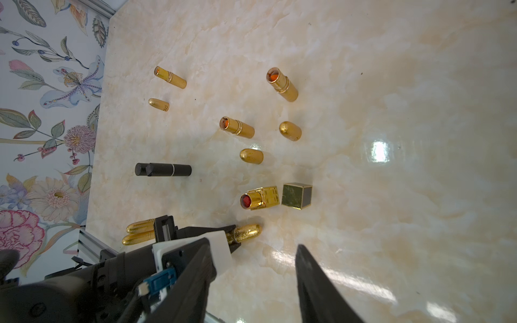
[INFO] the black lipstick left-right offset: left: 5.8 inches
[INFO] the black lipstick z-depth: 11.7 inches
